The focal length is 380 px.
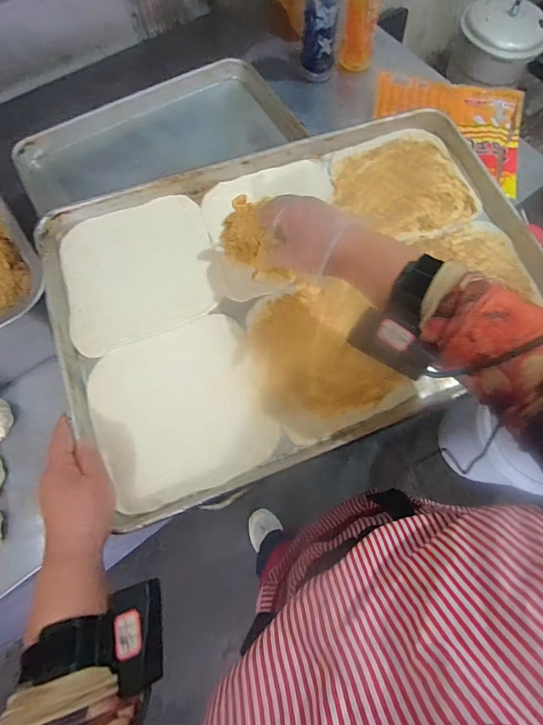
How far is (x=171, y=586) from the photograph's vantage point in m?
1.194

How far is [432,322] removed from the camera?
0.290m

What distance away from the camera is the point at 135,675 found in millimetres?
321

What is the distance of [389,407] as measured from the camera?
427 millimetres

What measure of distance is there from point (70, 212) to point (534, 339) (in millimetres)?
540

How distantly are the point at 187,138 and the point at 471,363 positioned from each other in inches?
22.01

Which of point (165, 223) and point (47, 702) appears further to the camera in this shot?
point (165, 223)

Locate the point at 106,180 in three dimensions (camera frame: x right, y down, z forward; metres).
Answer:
(-0.252, -0.282, 0.579)

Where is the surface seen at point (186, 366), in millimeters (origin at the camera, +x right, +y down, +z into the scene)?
(-98, 3, 453)

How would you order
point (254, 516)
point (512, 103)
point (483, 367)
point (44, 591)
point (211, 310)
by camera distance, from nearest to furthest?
point (483, 367) → point (44, 591) → point (211, 310) → point (512, 103) → point (254, 516)

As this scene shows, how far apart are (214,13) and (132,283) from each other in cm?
80.2

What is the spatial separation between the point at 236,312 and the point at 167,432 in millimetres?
160

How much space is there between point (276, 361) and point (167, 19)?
881mm

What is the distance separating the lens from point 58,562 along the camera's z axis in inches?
13.32

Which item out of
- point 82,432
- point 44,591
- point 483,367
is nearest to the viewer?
point 483,367

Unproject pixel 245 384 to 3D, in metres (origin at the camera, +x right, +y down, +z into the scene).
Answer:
(-0.029, 0.024, 0.443)

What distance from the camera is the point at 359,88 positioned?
2.558 ft

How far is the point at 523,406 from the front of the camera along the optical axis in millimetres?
269

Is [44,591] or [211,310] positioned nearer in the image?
[44,591]

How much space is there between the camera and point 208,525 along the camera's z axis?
124.0 cm

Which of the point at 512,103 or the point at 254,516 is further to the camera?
the point at 254,516

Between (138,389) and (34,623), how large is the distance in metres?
0.213

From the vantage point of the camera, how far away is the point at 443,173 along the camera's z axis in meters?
0.509
